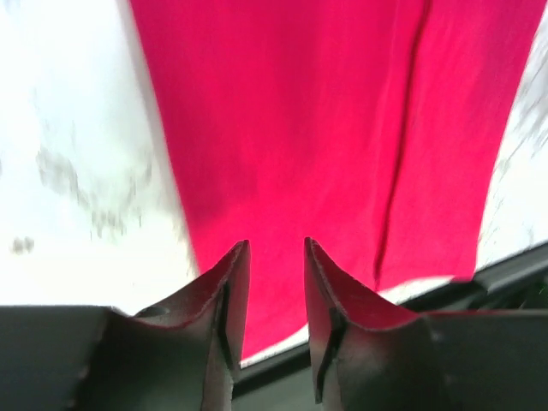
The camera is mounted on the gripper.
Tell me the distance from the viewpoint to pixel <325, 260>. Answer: 11.7 centimeters
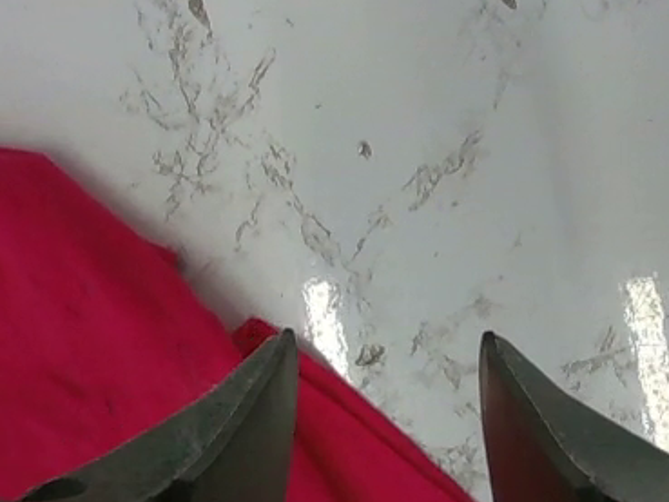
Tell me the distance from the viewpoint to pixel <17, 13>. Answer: 33.3 centimeters
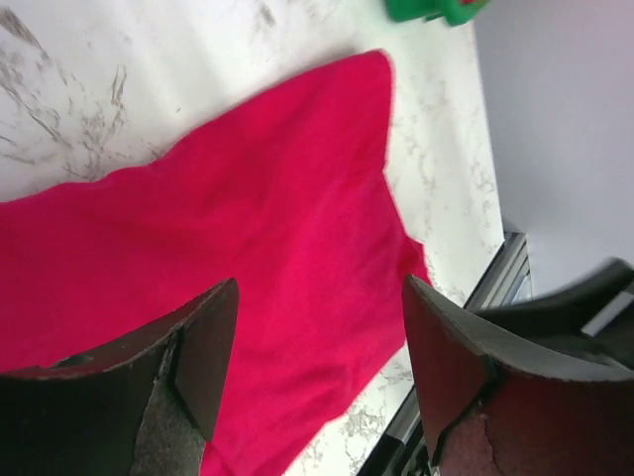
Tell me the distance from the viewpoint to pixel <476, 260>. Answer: 48.2 centimeters
